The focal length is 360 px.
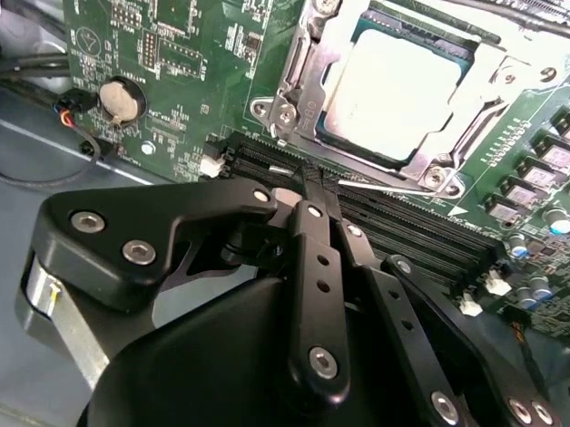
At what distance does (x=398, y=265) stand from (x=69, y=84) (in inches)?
7.73

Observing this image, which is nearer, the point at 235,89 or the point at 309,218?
the point at 309,218

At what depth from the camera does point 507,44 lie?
0.121 meters

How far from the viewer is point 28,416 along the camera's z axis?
0.114 m

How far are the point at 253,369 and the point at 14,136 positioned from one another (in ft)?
0.669

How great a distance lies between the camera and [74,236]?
0.067 meters

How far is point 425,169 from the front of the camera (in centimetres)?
15.3

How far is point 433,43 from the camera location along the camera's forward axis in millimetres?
123

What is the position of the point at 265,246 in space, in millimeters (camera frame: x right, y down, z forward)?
(-6, 10, 111)

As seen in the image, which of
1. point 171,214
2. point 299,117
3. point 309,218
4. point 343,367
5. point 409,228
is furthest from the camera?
point 409,228

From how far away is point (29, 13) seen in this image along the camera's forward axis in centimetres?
17.6

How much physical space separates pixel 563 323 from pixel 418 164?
0.435 feet

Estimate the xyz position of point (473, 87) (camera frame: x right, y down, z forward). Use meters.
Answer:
(0.068, -0.045, 0.128)

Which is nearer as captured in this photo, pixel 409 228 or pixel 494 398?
pixel 494 398

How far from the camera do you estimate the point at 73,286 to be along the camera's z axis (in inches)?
2.71

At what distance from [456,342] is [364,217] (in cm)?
9.3

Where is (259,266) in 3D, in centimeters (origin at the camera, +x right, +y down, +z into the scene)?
(-0.8, 1.6, 11.1)

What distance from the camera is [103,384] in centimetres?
5.2

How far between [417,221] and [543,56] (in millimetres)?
83

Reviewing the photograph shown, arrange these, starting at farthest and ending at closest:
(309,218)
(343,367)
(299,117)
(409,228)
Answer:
(409,228) > (299,117) > (309,218) > (343,367)

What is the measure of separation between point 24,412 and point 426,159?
0.171m

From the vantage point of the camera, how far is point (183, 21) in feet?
0.478
